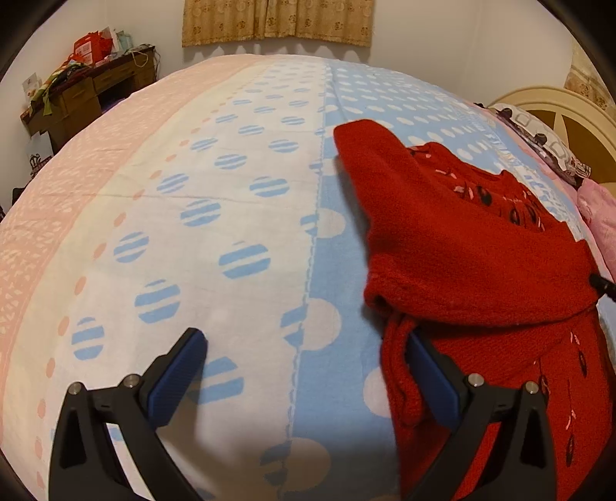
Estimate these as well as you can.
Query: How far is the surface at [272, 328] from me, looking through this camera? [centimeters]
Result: It's 11.3 centimeters away.
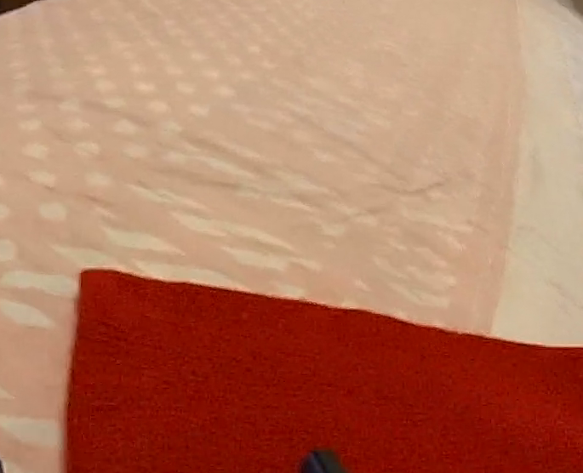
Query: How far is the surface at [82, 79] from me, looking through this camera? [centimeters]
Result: It's 22.8 centimeters away.
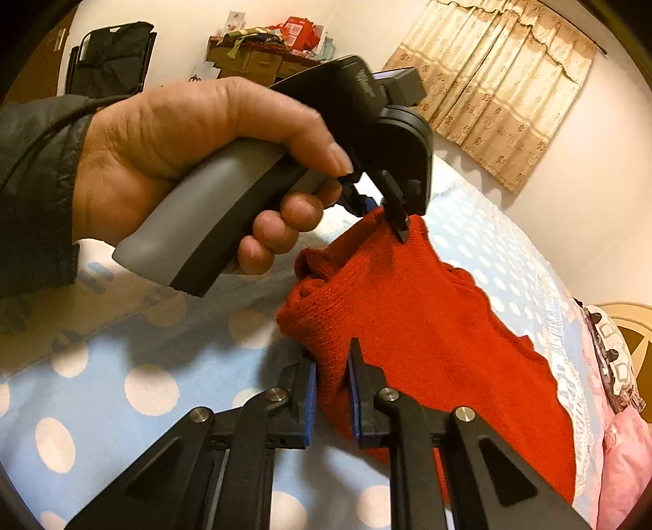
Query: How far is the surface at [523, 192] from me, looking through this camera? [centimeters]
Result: It's 143.6 centimeters away.
